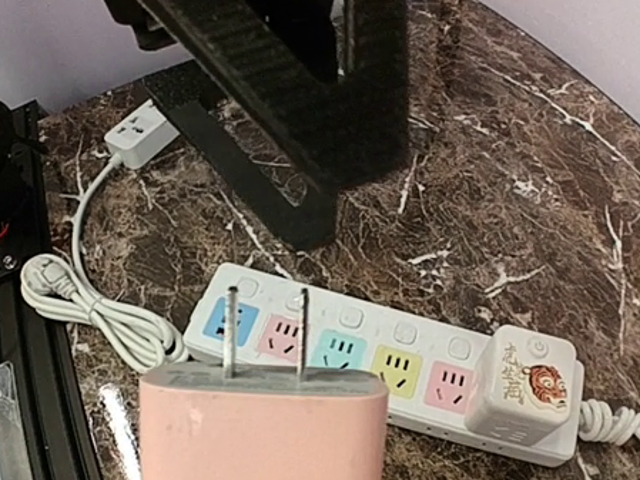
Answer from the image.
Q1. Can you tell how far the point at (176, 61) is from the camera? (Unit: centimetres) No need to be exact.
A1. 67cm.

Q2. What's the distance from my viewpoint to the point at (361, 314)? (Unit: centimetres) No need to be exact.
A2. 36cm.

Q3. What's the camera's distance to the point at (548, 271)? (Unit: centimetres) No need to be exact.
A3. 41cm.

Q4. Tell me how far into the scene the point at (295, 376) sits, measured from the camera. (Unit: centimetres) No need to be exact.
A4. 8cm.

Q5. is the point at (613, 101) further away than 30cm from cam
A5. Yes.

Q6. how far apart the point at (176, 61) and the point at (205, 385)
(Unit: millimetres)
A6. 692mm.

